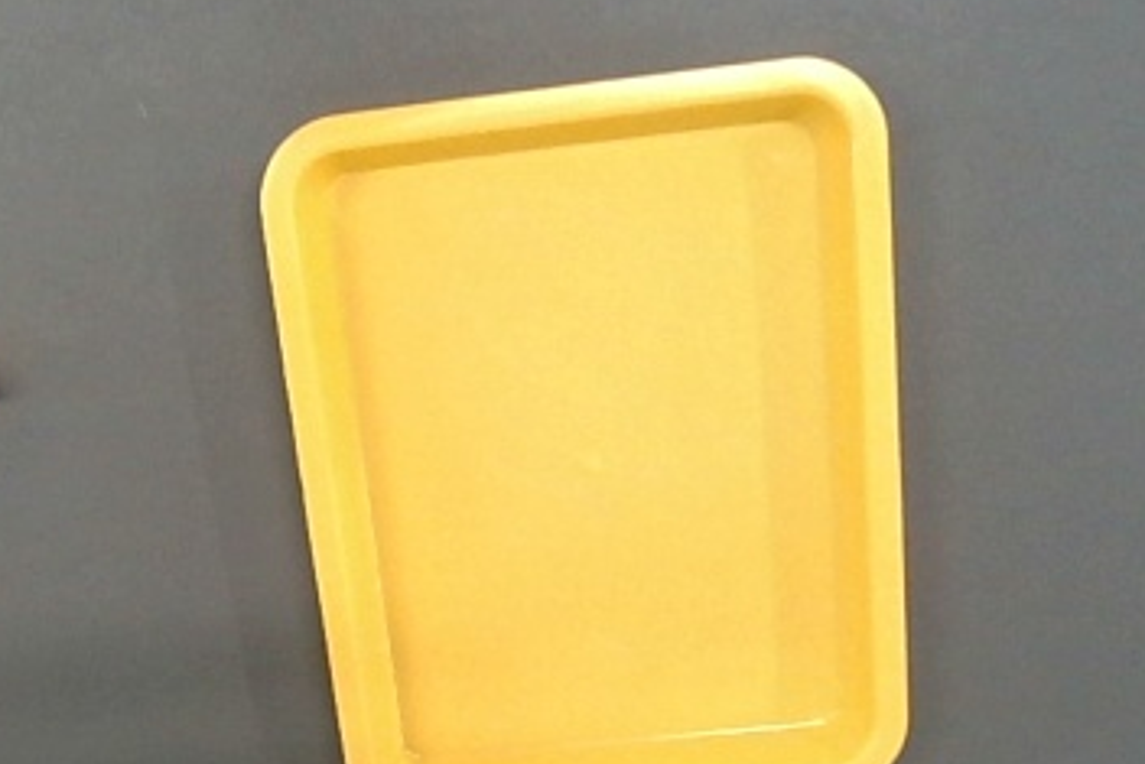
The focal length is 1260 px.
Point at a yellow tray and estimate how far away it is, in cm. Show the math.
Position in the image: (587, 316)
Opposite edges: (303, 483), (894, 418)
Span in the image = √((894 − 303)² + (483 − 418)²) = 595 px
True span ≈ 26.3 cm
Distance = focal length × true span ÷ span in the image = 1260 × 26.3 ÷ 595 = 55.7 cm
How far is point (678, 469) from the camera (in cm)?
58.5
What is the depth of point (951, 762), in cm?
61.4
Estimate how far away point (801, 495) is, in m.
0.585
